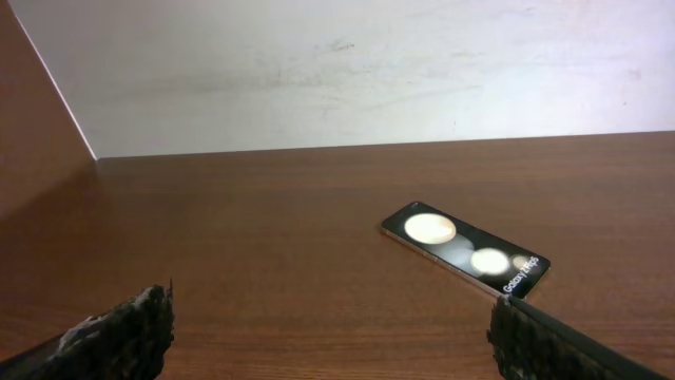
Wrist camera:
Query: Which is farther away in this picture, the spot at pixel (x=590, y=93) or the spot at pixel (x=372, y=338)?
Result: spot at pixel (x=590, y=93)
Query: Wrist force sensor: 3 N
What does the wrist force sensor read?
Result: The wrist force sensor reads 3 N.
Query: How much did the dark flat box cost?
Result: Can't tell from the photo.
Query: What's the as-the-crow-flies distance from the spot at pixel (x=430, y=59) to the pale wall located at (x=348, y=63) in m?
Result: 0.133
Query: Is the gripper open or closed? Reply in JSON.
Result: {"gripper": "open"}
Query: What's the depth of the pale wall located at (x=348, y=63) in this frame in m?
Result: 0.568
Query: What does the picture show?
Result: A flat black rectangular item with pale circles and the word "Galaxy" on it lies on a brown wooden surface in front of a pale wall, with two dark gripper fingers at the bottom edge.
Query: From where the camera is, is the spot at pixel (x=467, y=304) the more distant one compared to the spot at pixel (x=430, y=59)? Write 1 for yes and 0 for no.
Result: 0
